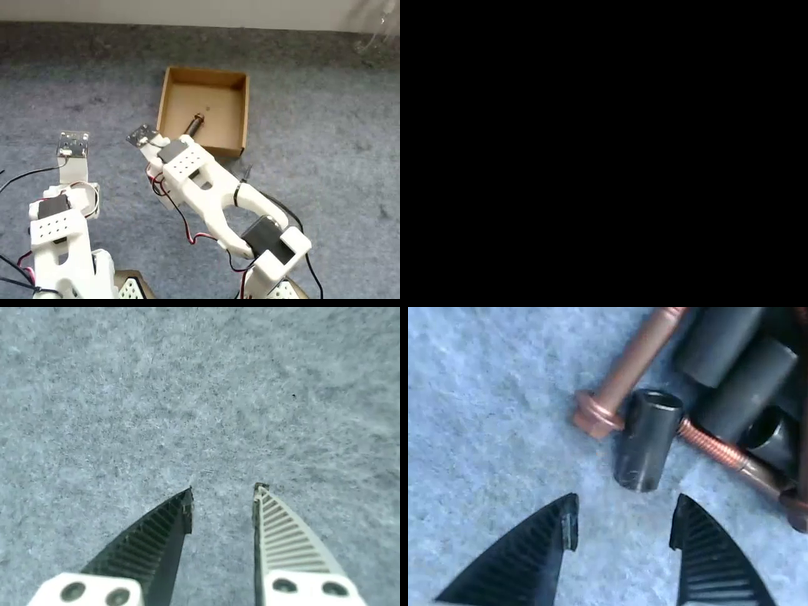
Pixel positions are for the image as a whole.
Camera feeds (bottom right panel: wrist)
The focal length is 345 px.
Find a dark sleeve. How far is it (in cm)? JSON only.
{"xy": [648, 440], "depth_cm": 12.0}
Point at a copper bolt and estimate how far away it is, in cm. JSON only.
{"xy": [653, 344], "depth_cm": 11.2}
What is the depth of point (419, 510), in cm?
15.4
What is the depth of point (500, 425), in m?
0.135
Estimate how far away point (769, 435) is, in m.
0.118
